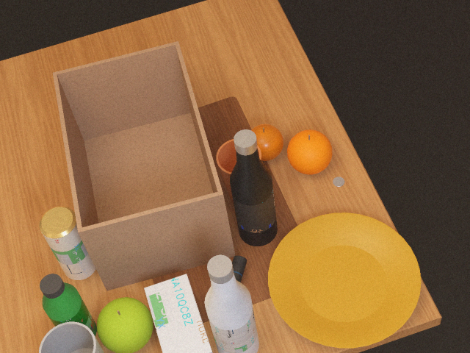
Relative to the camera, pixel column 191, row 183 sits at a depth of 1.31 m.
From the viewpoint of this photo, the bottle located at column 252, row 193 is 1.12 m away.
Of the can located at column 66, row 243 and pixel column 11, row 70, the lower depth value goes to the can located at column 66, row 243.
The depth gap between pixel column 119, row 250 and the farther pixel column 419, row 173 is 1.11 m.
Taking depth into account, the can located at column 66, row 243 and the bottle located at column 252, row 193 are 0.27 m apart.
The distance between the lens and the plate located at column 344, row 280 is 1.19 m.
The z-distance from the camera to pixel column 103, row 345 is 1.13 m.
